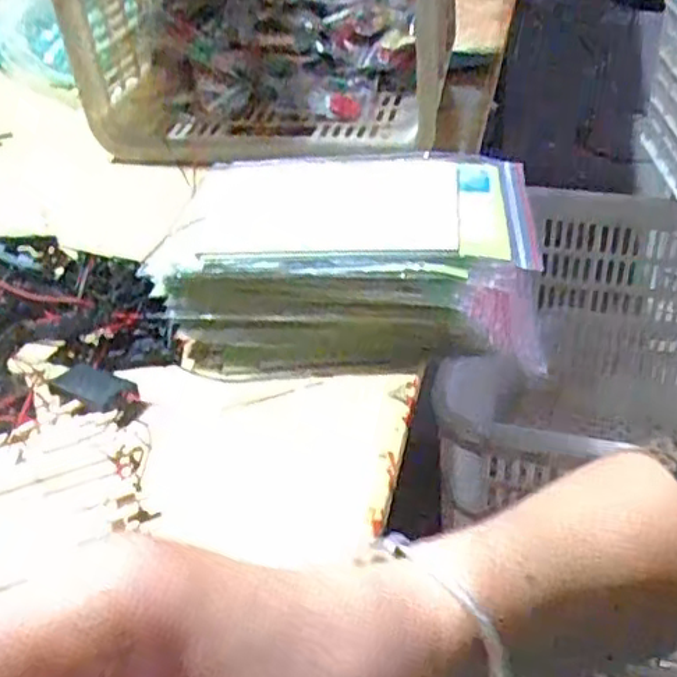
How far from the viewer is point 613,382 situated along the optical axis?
1.162m

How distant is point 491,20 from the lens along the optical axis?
1.189m

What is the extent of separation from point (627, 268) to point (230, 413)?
2.056 feet

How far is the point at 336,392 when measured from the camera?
0.549 m

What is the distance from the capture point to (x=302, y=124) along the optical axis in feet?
2.831

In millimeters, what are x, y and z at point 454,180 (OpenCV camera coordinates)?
(94, -127, 634)

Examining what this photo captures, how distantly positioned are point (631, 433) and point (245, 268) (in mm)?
706

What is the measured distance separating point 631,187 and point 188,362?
6.956 feet

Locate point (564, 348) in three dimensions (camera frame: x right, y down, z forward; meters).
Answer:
(0.332, 0.015, 1.140)

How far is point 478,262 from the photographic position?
51.5 centimetres

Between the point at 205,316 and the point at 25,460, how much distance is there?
15.4cm

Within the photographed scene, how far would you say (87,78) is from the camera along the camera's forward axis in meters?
0.821

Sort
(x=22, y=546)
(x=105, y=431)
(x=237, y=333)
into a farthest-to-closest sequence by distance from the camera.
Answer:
(x=237, y=333)
(x=105, y=431)
(x=22, y=546)

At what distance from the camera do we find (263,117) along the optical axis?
877 millimetres

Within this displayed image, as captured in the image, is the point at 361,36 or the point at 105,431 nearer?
the point at 105,431

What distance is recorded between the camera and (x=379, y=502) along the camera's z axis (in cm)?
46.9

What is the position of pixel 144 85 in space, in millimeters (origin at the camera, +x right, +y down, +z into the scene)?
(-215, -280, 894)

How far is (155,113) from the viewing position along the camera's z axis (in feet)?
2.946

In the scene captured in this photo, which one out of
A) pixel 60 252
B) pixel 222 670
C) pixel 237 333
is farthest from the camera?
pixel 60 252

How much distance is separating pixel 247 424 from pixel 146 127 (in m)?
0.497

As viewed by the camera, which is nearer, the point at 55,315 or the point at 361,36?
the point at 55,315

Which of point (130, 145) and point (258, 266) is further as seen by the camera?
point (130, 145)

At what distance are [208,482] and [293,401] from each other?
8.5 centimetres
